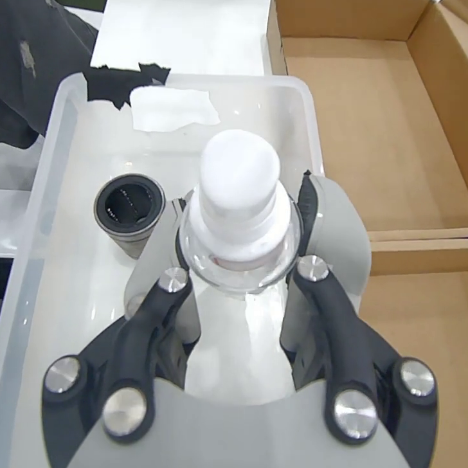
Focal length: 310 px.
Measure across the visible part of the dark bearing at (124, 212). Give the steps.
True span ≈ 5.2 cm
Edge pixels: (111, 237), (145, 176)
Span in the image = √((145 − 111)² + (237 − 176)²) = 70 px
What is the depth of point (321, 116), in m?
0.361
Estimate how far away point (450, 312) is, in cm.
27.5
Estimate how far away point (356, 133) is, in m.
0.354
